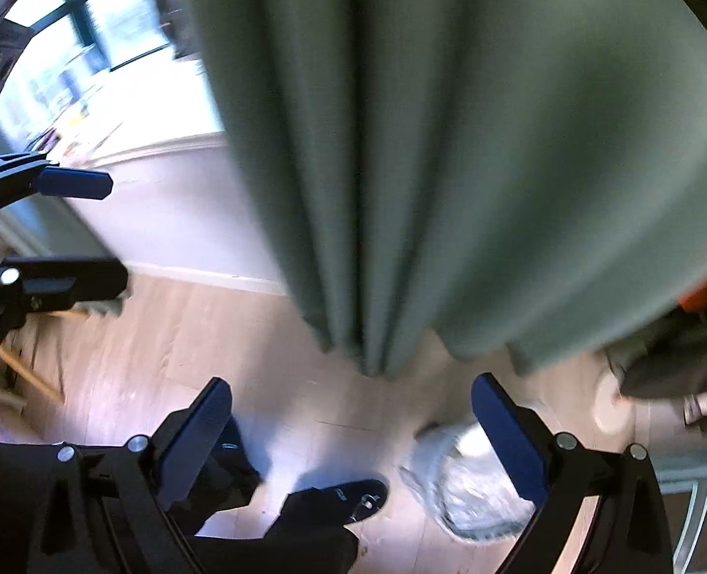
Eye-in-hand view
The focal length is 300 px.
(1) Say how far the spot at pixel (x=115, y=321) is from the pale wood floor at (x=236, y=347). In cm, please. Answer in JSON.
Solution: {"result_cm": 55.8}
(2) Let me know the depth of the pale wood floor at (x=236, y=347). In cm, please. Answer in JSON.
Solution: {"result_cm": 80.3}
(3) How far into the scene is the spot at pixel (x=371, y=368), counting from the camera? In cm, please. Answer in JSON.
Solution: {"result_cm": 65.5}
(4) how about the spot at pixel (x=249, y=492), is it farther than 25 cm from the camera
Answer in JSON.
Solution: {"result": true}
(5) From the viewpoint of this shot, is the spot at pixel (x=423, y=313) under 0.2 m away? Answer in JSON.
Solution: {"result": false}
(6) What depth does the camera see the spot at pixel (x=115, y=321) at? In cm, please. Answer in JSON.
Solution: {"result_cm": 84.3}
